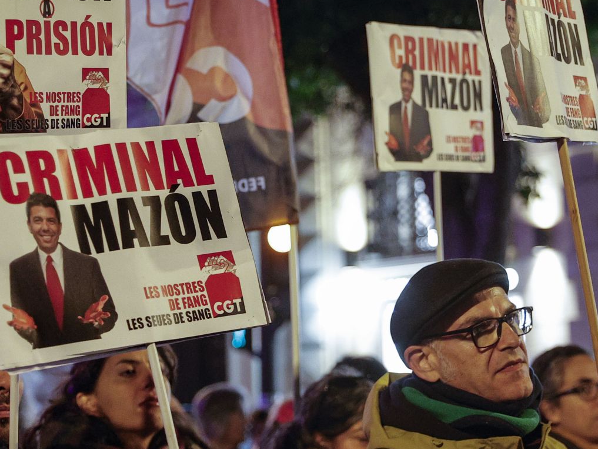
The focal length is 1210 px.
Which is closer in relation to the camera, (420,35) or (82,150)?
(82,150)

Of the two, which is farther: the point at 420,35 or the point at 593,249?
the point at 593,249

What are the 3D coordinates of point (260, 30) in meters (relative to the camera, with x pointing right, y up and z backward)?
(-0.18, 0.91, -5.62)

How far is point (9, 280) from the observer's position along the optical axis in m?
3.06

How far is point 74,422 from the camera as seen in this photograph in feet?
14.1

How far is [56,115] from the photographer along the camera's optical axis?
375cm

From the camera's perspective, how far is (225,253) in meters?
3.49

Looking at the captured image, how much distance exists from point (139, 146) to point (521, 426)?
131 centimetres

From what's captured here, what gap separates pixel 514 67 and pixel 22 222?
166 centimetres

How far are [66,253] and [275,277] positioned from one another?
1533 cm

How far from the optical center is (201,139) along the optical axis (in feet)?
11.5

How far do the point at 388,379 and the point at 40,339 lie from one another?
112 centimetres

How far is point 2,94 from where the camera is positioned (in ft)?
12.1

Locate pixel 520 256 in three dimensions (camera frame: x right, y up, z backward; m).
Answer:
(3.19, -0.45, -17.63)

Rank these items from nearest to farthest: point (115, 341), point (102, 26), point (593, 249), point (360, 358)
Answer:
point (115, 341) < point (102, 26) < point (360, 358) < point (593, 249)

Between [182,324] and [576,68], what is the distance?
1.77 meters

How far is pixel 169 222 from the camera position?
3.44 meters

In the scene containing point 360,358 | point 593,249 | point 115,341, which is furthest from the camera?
point 593,249

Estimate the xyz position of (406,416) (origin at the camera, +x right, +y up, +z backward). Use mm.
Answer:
(297, -529, -3381)

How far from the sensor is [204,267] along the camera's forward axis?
3452 mm

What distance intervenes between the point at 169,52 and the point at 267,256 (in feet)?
43.0

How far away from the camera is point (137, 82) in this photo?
18.8 feet

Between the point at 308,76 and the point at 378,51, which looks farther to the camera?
the point at 308,76
